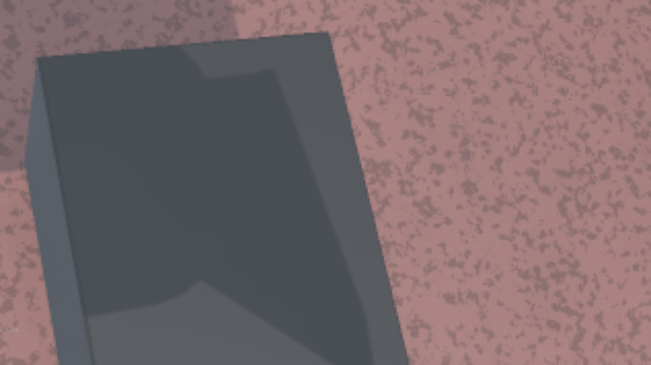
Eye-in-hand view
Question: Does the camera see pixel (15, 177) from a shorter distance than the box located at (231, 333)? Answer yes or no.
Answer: no

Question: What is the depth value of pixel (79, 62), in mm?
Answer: 212 mm

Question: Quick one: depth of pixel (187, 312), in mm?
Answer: 203 mm

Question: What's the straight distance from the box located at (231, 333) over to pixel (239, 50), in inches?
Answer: 2.5 in

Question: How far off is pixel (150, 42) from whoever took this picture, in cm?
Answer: 29.6 cm

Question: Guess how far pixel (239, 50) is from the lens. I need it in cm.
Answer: 22.5 cm

